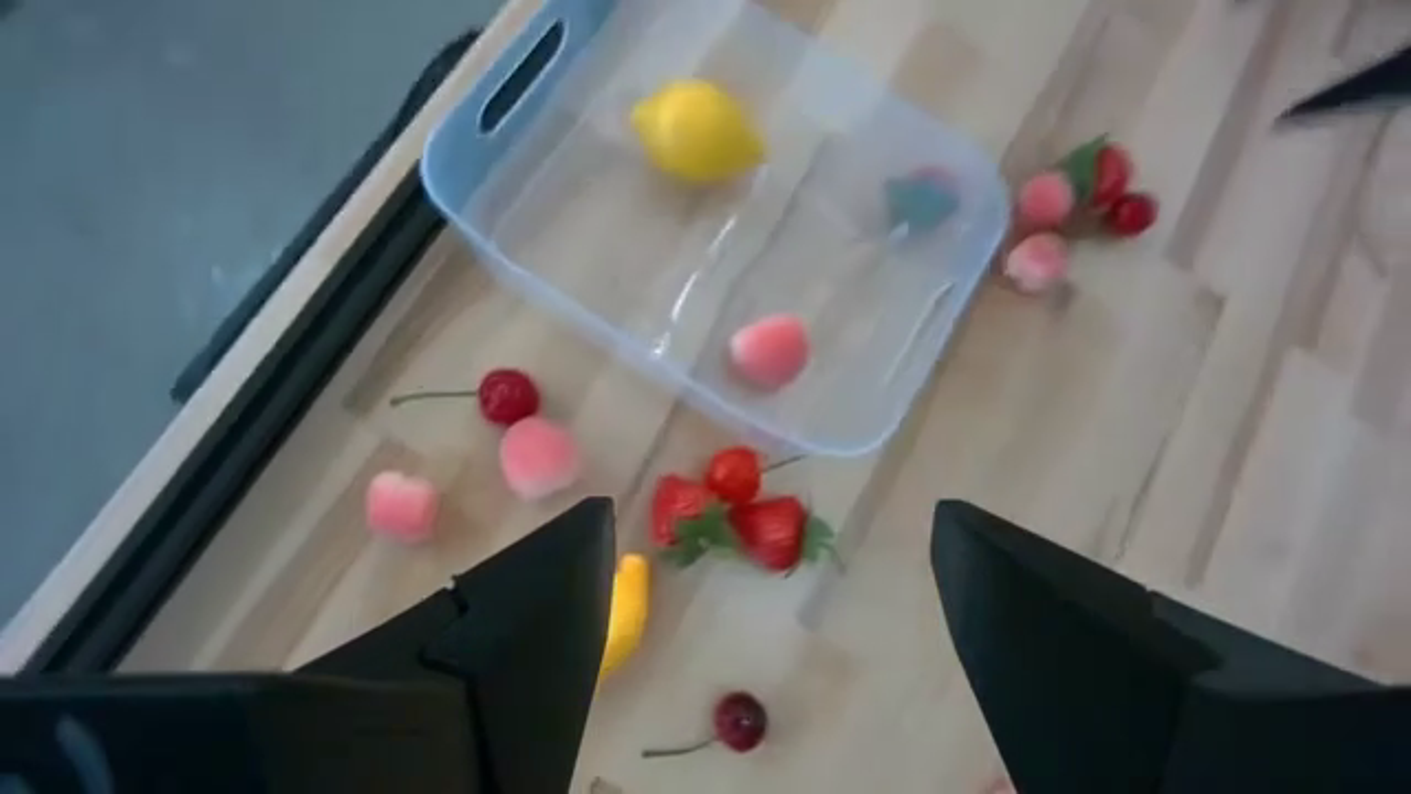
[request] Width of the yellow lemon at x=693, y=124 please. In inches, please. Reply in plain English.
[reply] The yellow lemon at x=693, y=124 is approximately 1.8 in in width.
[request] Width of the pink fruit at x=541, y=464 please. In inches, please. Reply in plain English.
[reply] The pink fruit at x=541, y=464 is approximately 1.2 in in width.
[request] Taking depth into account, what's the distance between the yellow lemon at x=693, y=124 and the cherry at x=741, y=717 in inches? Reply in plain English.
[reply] The yellow lemon at x=693, y=124 and the cherry at x=741, y=717 are 9.9 in apart.
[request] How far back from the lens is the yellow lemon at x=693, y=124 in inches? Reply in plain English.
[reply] The distance between the lens and the yellow lemon at x=693, y=124 is 12.2 in.
